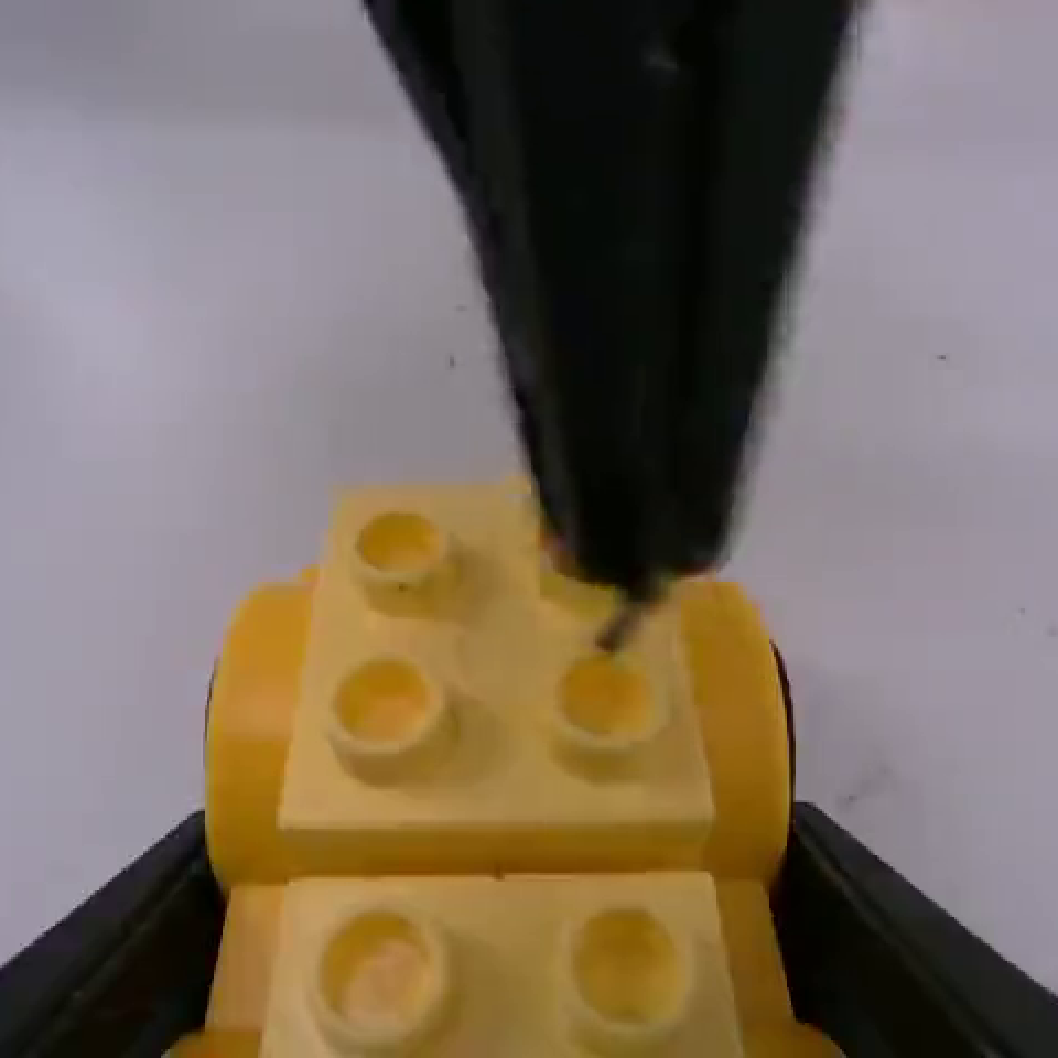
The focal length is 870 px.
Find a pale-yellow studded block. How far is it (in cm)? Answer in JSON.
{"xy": [521, 964], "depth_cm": 6.1}
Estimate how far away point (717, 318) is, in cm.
4.8
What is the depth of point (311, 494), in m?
0.146
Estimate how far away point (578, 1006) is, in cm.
5.7
